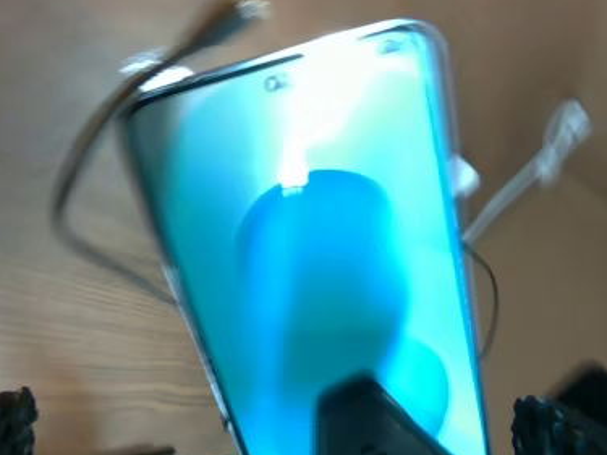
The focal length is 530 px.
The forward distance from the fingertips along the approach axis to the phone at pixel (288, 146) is 4.2cm.
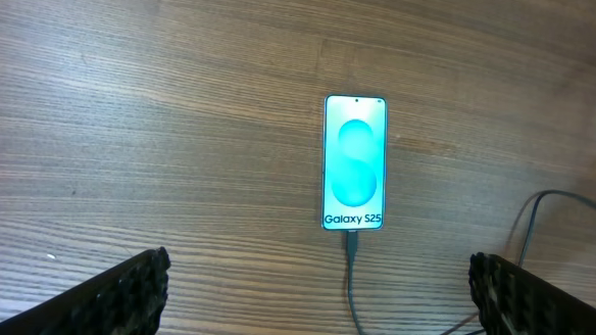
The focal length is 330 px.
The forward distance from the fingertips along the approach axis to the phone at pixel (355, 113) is 26.8cm.
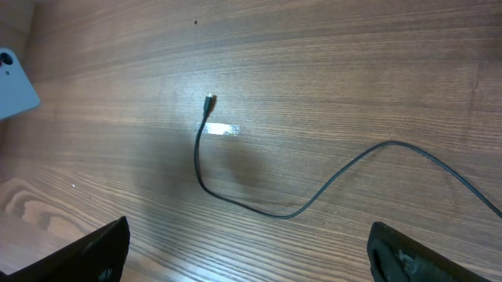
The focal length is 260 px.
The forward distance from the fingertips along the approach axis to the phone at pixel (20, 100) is 20.5cm.
